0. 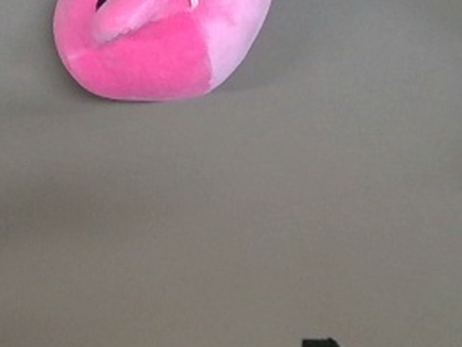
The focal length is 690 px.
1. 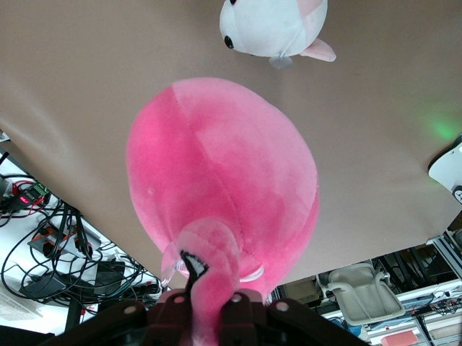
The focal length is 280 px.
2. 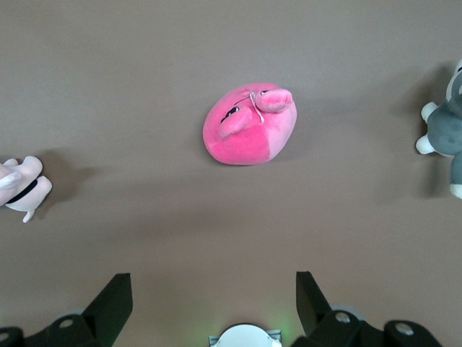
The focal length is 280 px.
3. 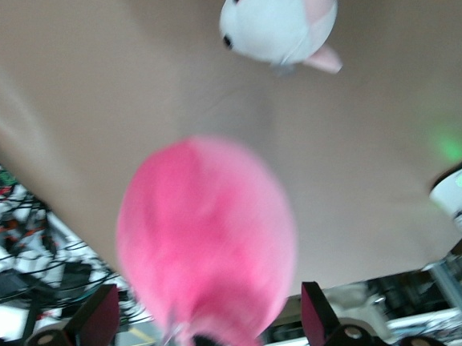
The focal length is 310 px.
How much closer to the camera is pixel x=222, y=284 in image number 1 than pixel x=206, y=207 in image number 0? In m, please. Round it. 0.57m
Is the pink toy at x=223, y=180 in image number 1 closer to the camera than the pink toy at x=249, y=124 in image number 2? yes
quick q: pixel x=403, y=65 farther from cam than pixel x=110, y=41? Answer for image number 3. yes
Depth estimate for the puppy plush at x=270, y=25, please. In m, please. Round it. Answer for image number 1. 0.27m
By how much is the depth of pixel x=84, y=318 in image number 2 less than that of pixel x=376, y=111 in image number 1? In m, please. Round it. 0.49m
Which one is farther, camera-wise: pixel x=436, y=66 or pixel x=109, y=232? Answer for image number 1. pixel x=109, y=232
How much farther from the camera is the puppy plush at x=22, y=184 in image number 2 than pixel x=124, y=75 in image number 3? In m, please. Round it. 0.10m
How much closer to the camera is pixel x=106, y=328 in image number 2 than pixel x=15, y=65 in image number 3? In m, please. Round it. 0.31m
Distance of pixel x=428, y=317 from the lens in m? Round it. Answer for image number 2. 0.70m
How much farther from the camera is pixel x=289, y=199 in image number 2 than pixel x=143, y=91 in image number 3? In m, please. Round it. 0.15m
